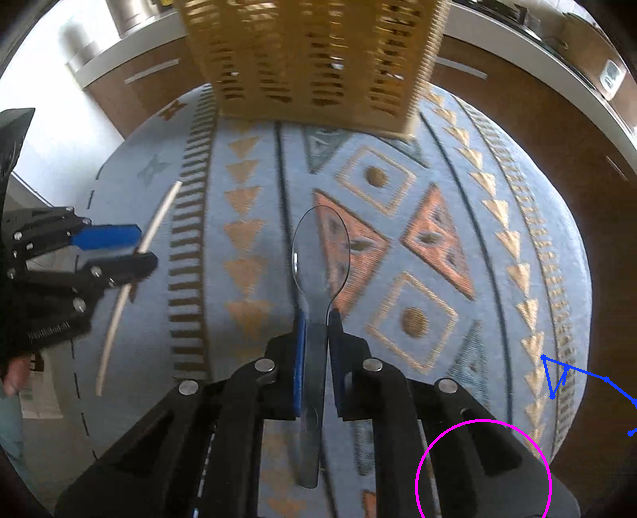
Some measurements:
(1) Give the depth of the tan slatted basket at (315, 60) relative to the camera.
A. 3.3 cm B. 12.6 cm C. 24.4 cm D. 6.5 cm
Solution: B.
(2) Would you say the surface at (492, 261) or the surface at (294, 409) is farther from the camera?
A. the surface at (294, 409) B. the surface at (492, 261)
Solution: B.
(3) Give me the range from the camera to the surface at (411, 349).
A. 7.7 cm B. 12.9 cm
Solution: B.
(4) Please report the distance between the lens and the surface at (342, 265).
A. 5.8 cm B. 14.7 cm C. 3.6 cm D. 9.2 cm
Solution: B.
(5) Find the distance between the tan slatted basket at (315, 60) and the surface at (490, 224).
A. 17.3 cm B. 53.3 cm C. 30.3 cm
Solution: A.
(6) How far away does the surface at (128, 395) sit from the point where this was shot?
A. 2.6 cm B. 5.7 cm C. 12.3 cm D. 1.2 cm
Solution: C.
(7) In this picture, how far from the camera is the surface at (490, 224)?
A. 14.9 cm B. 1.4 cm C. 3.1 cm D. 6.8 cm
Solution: A.
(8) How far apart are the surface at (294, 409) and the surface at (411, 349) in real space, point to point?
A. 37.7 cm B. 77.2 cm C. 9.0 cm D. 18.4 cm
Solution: C.
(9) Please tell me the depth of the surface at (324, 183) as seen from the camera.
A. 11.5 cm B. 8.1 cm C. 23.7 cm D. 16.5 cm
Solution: D.
